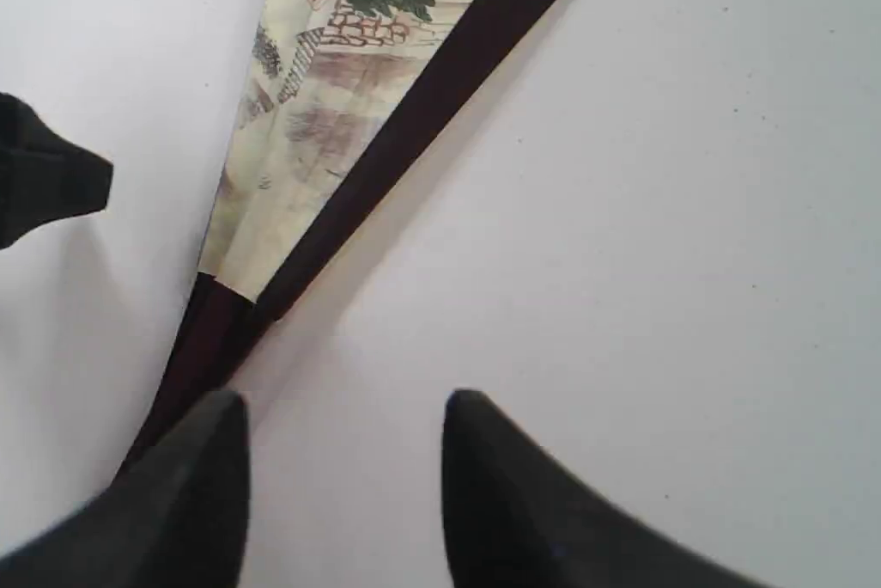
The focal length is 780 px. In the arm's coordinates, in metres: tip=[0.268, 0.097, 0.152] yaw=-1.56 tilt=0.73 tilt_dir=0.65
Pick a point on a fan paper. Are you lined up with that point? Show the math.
Fan paper: pixel (307, 138)
Where the gripper would land if it went straight down: (565, 446)
Offset right in the picture ≈ -0.096 m
Offset up in the picture ≈ 0.122 m
Picture right, in the arm's axes = (cos(yaw), sin(yaw)) = (cos(-1.56), sin(-1.56)) = (0.011, -1.000)
Picture up, in the arm's axes = (-sin(yaw), cos(yaw)) = (1.000, 0.011)
Move = offset right * picture right + offset up * picture up = -0.096 * (0.011, -1.000) + 0.122 * (1.000, 0.011) = (0.121, 0.097) m
Goal = tip + move = (0.268, 0.097) + (0.121, 0.097) = (0.389, 0.194) m
Length of the move = sqrt(0.121^2 + 0.097^2) = 0.155 m
Lined up (within 0.02 m)? 0.155 >= 0.02, so no
